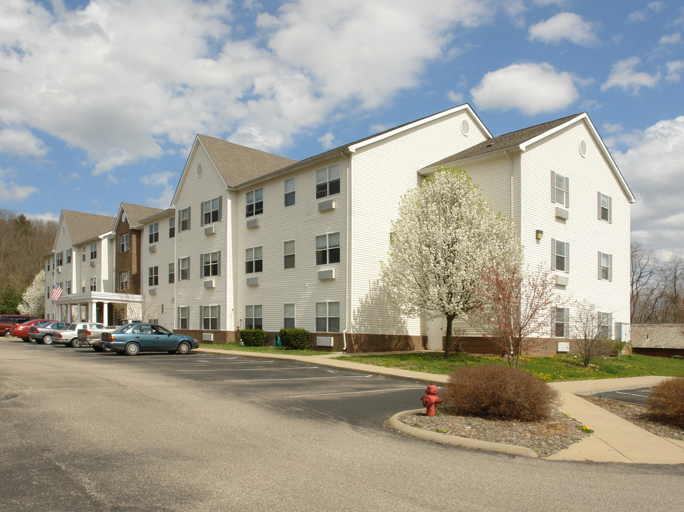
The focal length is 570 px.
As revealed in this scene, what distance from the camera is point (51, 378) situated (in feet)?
48.1

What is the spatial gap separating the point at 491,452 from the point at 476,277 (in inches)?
556

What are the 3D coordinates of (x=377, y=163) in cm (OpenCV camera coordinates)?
(176, -460, 2830)

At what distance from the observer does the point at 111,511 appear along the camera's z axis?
527 centimetres

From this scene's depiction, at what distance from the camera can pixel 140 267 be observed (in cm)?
4522

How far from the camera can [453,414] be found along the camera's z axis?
1068 centimetres

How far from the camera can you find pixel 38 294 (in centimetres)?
6956

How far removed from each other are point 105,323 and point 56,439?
37.3 meters

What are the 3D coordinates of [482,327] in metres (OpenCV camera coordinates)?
(5.42, 2.75, 22.00)

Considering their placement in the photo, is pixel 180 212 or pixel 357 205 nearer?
pixel 357 205

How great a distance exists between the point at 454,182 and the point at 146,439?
18.3 metres

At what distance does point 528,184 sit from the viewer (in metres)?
26.2

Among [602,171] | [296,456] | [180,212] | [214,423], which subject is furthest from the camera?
[180,212]

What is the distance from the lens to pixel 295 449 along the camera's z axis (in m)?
8.06

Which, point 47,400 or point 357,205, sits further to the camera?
point 357,205

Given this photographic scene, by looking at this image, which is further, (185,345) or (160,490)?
(185,345)

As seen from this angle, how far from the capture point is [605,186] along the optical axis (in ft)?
106

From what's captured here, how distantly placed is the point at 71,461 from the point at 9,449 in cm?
117

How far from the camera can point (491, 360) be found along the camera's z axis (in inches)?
899

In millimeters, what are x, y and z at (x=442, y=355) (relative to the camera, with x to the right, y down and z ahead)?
(4312, 4297, 24562)

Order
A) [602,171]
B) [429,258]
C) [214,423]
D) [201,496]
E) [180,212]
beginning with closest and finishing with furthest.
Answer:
[201,496] → [214,423] → [429,258] → [602,171] → [180,212]

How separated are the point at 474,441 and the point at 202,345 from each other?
25416 millimetres

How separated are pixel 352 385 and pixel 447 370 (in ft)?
15.1
